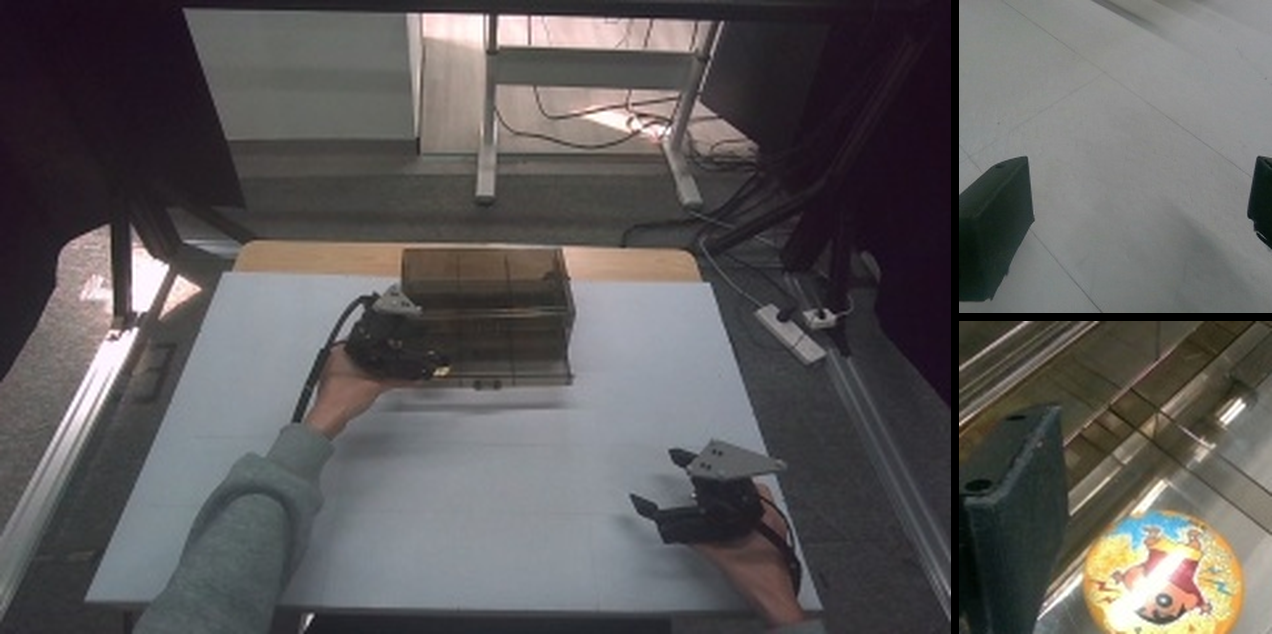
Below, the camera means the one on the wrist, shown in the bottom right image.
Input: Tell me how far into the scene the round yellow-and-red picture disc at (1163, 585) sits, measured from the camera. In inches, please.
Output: about 5.3in
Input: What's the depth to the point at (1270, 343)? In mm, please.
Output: about 211mm
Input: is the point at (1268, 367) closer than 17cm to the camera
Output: no
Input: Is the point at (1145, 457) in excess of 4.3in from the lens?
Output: yes
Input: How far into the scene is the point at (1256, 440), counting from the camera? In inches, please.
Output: about 8.3in
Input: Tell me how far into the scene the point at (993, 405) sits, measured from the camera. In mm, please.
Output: about 88mm
